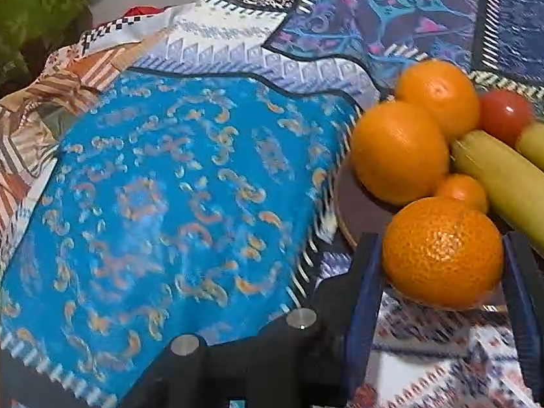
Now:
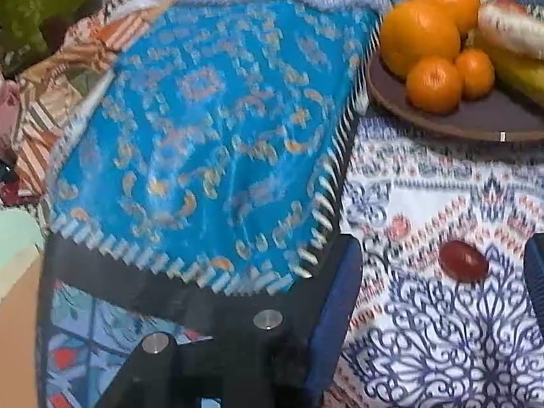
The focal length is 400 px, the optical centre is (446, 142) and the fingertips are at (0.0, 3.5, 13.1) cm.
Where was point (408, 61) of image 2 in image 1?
[384, 184]
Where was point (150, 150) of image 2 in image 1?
[88, 278]
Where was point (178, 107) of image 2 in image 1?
[115, 227]
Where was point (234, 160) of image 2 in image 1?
[177, 302]
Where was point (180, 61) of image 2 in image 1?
[121, 160]
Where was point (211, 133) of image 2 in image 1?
[151, 265]
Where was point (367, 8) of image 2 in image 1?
[341, 93]
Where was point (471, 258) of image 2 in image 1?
out of view
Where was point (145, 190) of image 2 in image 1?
[86, 324]
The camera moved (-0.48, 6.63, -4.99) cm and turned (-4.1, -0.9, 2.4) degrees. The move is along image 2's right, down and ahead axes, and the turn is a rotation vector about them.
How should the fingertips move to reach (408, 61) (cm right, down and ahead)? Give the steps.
In image 1: (384, 184)
Lens distortion: small
Corrected for the turn = (384, 184) rotated by (4.1, 0.9, -2.4) degrees = (392, 158)
Parallax in y = 158 - 61 = 97 px
Pixels from centre = 158 - 142 = 16 px
Depth = (focal length * move down - pixels from centre * move ahead) / parallax = (400 * 6.63 - 16 * (-4.99)) / 97 = (2652 - (-79.84)) / 97 = 2731.84 / 97 = 28.2 cm
Right of the camera = (x - centre x) * depth / focal length = (408 - 446) * 28.2 / 400 = -2.7 cm
Down from the camera = (y - centre y) * depth / focal length = (61 - 142) * 28.2 / 400 = -5.7 cm
From the fingertips = (right, down, depth) - fingertips = (-2.7, -5.7, 28.2) - (0.0, 3.5, 13.1) = (-2.7, -9.2, 15.1) cm
Between the fingers? no
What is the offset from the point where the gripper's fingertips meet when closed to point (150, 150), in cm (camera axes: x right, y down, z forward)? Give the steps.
In image 1: (88, 278)
Lens distortion: too large to triangulate
Depth by eye: about 19.9 cm
Right of the camera: about -18.4 cm
Down from the camera: about 0.5 cm
From the fingertips = (right, down, depth) - fingertips = (-18.4, 0.5, 19.9) - (0.0, 3.5, 13.1) = (-18.4, -3.0, 6.8) cm
Between the fingers? no
